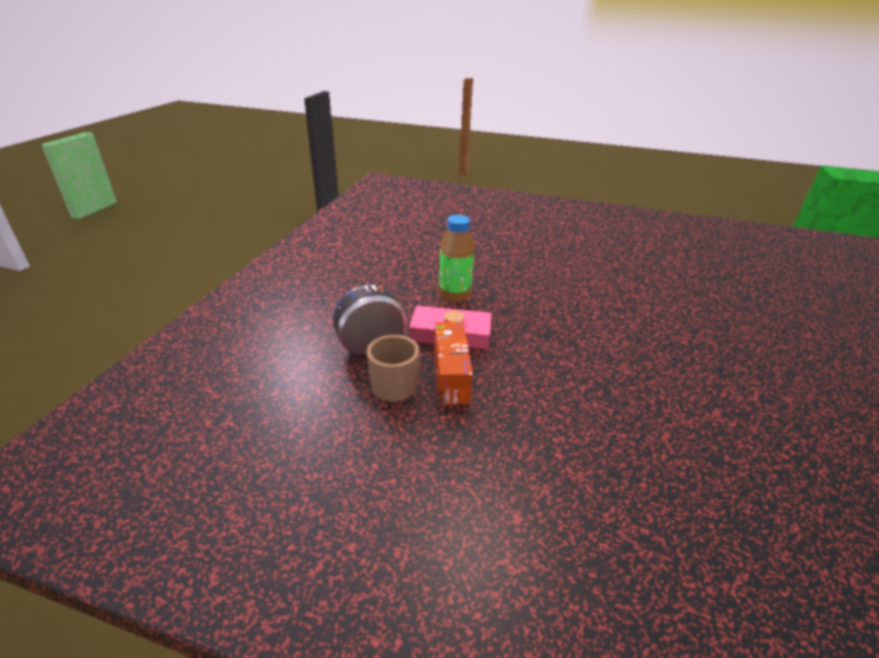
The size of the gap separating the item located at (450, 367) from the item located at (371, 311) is 3.7 cm.
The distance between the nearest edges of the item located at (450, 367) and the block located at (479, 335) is 0.7 cm.
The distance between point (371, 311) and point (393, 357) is 6.0 cm.
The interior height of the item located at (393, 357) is 4.3 cm.
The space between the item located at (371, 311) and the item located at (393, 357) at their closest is 3.1 cm.
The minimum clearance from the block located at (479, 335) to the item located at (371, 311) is 1.3 cm.
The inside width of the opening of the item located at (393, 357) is 4.9 cm.
